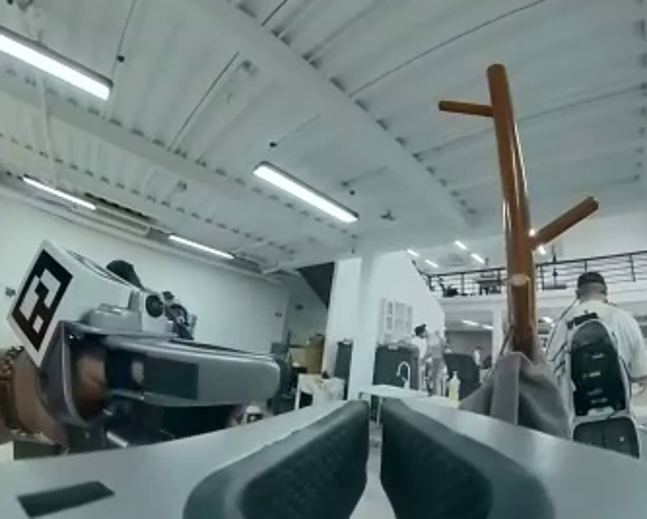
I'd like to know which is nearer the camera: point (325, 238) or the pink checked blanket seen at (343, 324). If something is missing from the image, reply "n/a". n/a
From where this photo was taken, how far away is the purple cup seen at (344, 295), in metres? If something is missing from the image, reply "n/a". n/a
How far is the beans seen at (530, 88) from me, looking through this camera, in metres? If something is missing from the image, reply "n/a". n/a
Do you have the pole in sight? yes
